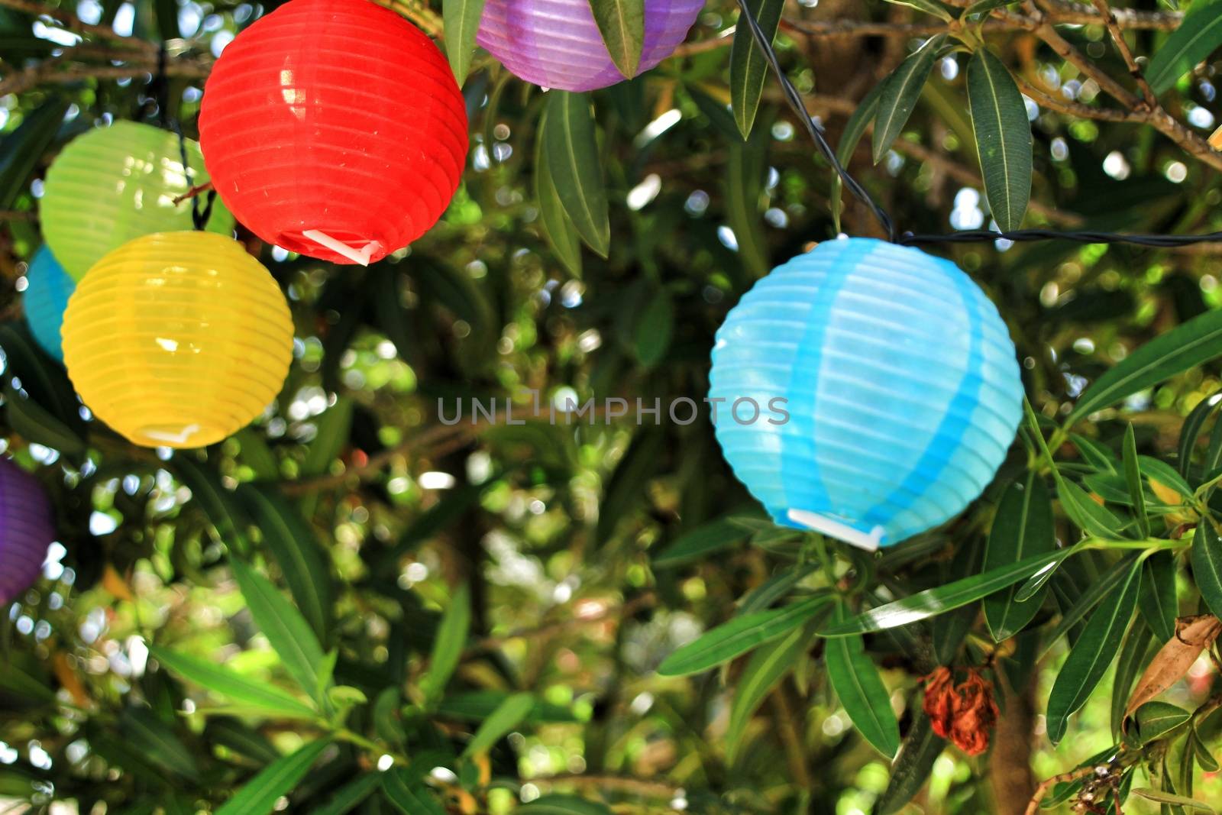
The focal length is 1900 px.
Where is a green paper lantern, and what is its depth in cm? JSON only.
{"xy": [120, 193], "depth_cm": 72.0}
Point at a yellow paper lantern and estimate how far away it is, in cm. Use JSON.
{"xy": [179, 337], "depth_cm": 64.9}
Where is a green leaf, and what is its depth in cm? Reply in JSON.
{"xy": [944, 595], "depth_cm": 61.7}
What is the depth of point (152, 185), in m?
0.73
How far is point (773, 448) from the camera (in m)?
0.58
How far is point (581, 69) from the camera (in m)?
0.61
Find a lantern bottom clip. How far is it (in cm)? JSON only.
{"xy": [837, 529], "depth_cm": 59.5}
